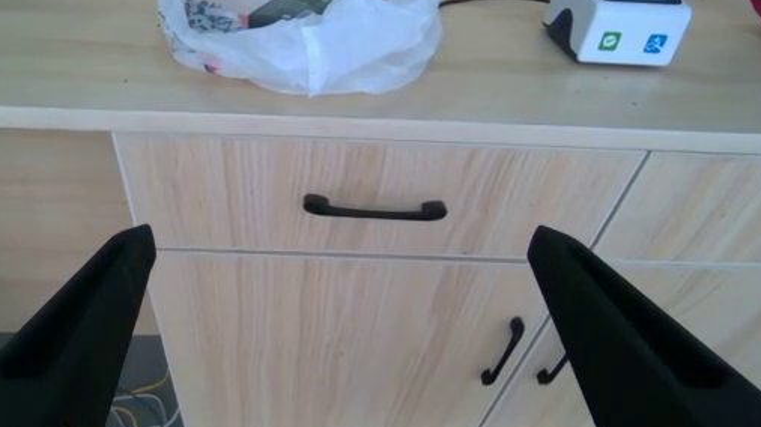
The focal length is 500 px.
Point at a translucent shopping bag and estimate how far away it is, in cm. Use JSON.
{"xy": [340, 48], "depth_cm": 36.3}
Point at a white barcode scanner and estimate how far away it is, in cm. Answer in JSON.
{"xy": [618, 18], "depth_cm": 48.0}
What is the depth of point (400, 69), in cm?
42.9
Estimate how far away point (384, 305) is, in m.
0.560
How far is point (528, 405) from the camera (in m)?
0.714
